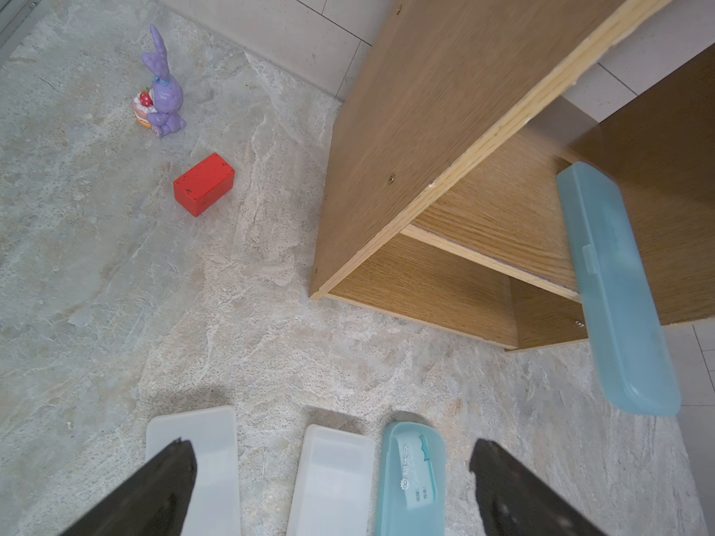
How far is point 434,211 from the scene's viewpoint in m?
0.21

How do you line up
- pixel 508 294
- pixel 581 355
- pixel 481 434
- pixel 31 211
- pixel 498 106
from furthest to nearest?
pixel 581 355
pixel 508 294
pixel 481 434
pixel 31 211
pixel 498 106

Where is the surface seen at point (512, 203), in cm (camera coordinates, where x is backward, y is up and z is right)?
(-25.9, 4.9, 12.6)

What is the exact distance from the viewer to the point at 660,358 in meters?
0.26

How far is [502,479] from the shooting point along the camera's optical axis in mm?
78

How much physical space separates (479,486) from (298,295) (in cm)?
26.2

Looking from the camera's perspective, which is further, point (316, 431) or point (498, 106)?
point (316, 431)

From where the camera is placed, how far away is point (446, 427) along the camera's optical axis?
0.36m

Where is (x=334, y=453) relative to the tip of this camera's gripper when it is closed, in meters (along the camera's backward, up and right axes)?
(-0.174, -0.104, -0.014)

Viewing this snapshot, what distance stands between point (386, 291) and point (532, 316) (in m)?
0.21

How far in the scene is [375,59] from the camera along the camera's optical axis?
0.34 meters

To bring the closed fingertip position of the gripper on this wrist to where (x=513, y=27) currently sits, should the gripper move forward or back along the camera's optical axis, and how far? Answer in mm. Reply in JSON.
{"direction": "forward", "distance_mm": 46}

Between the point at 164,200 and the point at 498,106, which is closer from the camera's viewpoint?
the point at 498,106

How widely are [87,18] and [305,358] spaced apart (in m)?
0.43

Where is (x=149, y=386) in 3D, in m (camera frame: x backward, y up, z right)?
(-0.238, -0.094, -0.177)

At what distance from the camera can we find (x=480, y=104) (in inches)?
5.65

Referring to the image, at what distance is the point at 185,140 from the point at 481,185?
0.31 meters

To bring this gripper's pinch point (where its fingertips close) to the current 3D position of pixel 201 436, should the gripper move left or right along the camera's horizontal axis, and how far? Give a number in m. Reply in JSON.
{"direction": "left", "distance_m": 0.117}

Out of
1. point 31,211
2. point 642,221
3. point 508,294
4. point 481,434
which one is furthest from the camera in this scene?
point 508,294

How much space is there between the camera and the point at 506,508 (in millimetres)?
75

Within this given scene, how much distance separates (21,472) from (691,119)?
65.1 centimetres

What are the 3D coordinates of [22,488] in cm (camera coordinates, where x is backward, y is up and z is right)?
(-18.5, -14.4, -23.4)

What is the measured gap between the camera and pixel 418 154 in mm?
183

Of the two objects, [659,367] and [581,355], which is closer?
[659,367]

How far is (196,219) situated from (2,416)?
204mm

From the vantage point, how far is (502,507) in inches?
3.03

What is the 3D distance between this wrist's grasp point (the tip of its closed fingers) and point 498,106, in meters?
0.14
